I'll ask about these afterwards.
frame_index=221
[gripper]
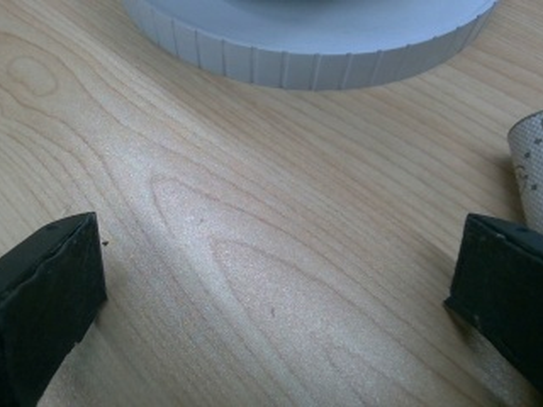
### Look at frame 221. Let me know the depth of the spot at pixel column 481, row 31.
14.7 cm

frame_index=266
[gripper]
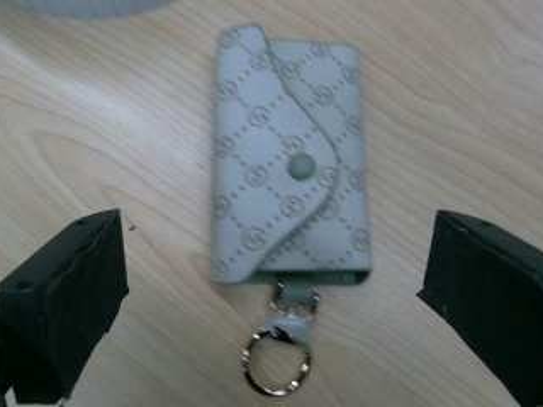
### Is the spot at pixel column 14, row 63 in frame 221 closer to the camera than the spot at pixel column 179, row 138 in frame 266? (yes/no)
Yes

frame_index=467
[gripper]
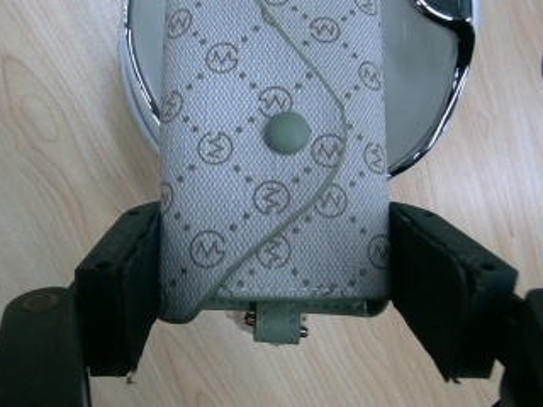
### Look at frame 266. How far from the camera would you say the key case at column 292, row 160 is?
14.3 cm

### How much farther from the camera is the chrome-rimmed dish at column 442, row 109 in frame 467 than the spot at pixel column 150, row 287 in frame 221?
4.8 cm

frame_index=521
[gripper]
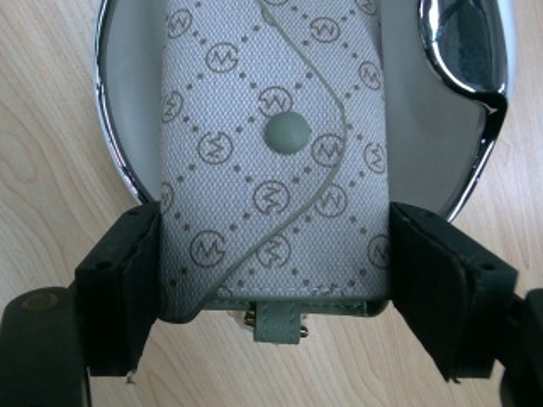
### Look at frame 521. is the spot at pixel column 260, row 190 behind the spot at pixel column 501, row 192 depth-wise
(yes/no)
No

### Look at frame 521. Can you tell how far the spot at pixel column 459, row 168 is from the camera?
12.5 cm

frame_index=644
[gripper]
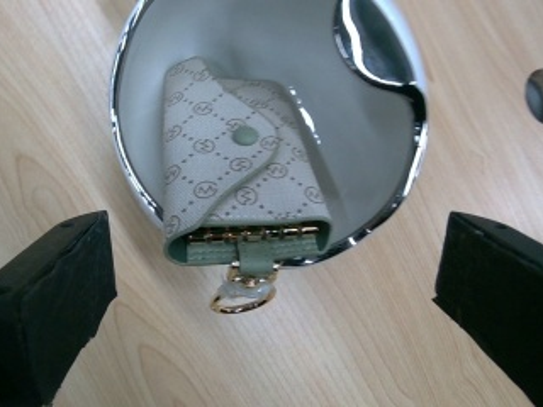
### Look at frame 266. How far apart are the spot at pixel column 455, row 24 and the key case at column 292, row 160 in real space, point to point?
12.8 cm

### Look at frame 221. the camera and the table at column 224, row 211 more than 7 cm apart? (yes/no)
Yes

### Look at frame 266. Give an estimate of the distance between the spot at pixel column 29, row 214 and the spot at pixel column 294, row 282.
11.5 cm

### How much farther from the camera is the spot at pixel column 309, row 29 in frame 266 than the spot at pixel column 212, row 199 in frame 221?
7.7 cm

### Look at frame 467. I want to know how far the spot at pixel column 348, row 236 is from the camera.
8.7 cm

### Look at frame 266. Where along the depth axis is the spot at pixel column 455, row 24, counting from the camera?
19.7 cm

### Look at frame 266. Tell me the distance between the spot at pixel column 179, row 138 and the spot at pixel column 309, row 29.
8.5 cm

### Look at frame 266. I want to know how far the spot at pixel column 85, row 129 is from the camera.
16.0 cm

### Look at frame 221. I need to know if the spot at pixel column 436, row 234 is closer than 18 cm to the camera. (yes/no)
Yes

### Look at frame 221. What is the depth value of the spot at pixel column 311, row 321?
9.3 cm

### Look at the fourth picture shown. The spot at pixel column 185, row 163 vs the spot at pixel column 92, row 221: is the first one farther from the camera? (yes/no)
No

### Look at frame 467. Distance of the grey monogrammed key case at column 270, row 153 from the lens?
8.6 cm

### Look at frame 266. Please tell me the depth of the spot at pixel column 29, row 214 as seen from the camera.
14.9 cm

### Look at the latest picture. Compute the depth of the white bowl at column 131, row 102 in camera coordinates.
15.8 cm

